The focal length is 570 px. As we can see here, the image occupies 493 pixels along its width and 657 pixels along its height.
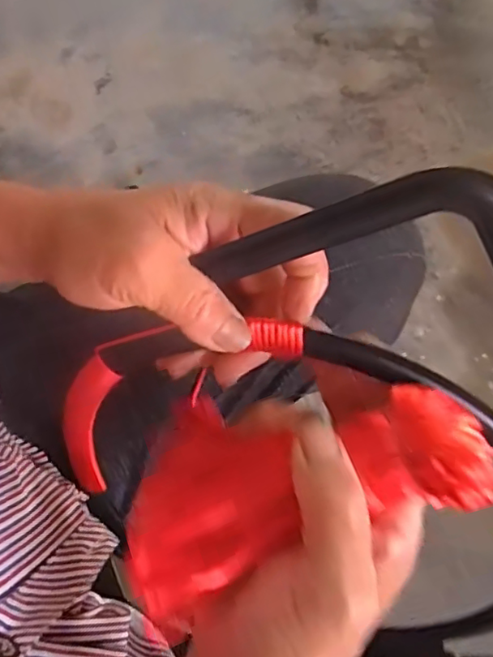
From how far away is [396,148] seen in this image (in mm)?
920

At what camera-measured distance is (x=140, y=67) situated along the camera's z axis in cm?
94.9

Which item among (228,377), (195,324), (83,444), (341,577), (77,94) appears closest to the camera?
(341,577)

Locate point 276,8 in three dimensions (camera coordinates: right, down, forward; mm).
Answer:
(55, -576, 970)

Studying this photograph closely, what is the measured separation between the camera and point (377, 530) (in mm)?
245

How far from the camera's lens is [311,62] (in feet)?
3.119

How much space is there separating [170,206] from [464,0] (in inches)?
40.88

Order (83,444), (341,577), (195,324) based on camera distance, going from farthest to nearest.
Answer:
(83,444), (195,324), (341,577)

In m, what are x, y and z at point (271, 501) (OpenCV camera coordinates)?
(0.008, 0.067, 0.236)

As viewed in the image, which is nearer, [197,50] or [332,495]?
[332,495]

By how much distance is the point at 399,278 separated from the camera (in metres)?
0.398

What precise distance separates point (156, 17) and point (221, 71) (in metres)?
0.171

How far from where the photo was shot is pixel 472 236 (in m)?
0.840

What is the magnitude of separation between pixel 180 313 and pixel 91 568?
174mm

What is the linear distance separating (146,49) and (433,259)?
0.607 meters

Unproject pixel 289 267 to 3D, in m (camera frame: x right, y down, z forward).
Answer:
(0.017, -0.027, 0.239)

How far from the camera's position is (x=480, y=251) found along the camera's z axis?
0.836 metres

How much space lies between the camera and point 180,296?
0.741ft

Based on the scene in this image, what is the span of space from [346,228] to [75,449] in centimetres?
22.2

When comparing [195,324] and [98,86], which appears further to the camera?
[98,86]

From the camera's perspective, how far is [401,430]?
23.5cm

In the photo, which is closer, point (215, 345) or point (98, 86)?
point (215, 345)

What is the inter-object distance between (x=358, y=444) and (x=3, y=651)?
0.182m
